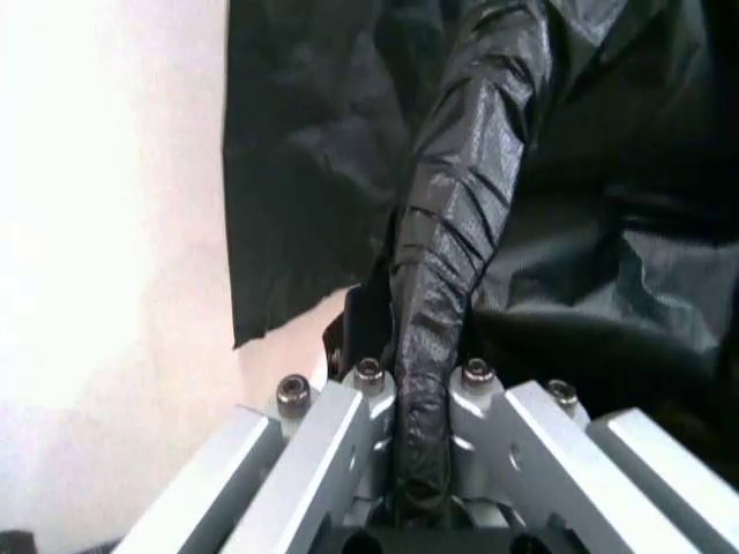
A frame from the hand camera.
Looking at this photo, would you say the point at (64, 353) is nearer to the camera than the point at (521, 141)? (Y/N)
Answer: N.
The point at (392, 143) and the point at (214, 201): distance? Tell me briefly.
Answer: 14.6 cm
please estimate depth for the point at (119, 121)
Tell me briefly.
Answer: 24.5 cm or so.
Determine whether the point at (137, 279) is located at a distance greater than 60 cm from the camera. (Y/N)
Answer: N.
